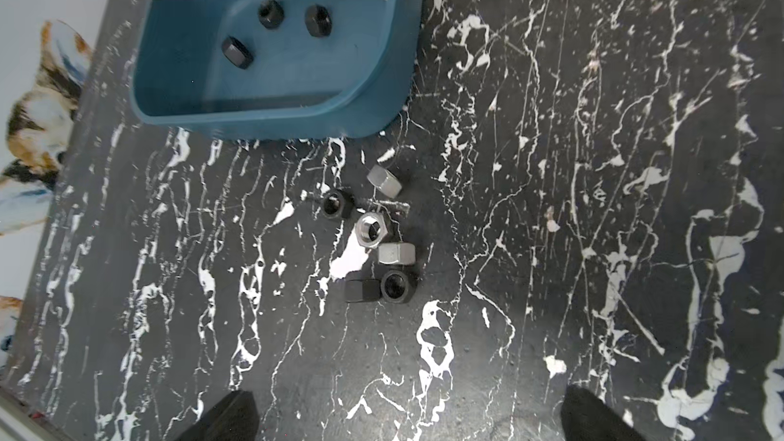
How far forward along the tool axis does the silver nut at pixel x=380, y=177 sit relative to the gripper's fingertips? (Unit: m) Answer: The silver nut at pixel x=380, y=177: 0.14 meters.
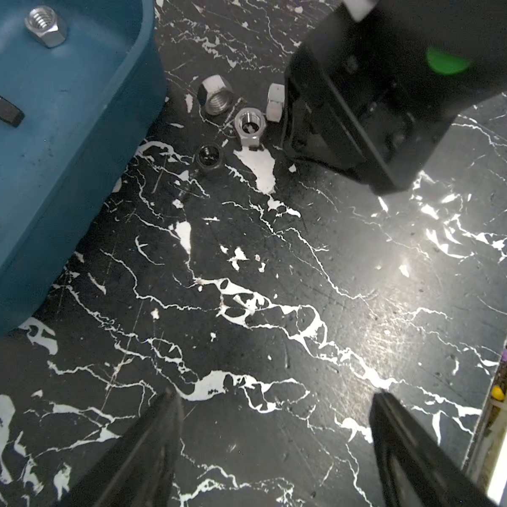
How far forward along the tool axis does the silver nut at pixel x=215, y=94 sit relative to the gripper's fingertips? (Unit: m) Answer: The silver nut at pixel x=215, y=94: 0.17 meters.
